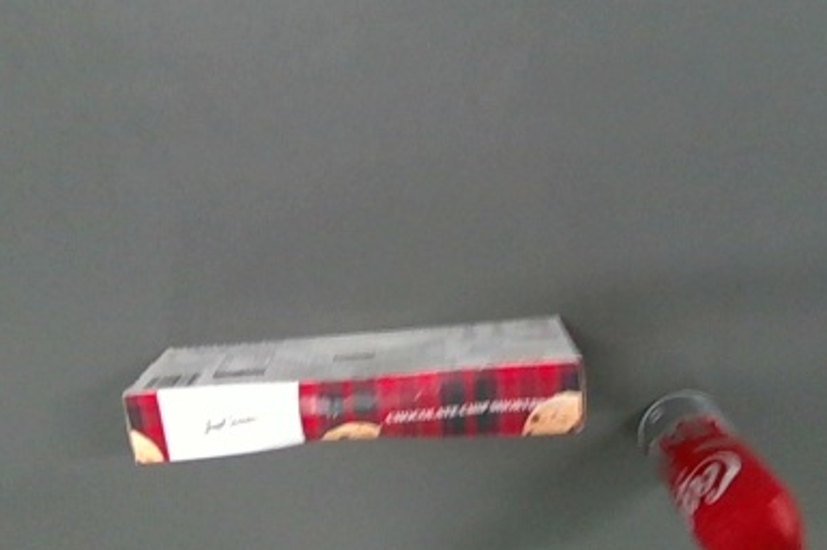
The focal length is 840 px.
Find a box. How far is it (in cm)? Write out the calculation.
Pixel: (357, 413)
Edge pixels: (123, 407), (584, 373)
Span in the image = sqrt((584 - 123)**2 + (407 - 373)**2) = 462 px
Actual span ~ 23.8 cm
Distance = focal length * actual span / span in the image = 840 * 23.8 / 462 = 43.3 cm
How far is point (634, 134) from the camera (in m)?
0.470
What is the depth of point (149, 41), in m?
0.456
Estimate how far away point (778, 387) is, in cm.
51.5
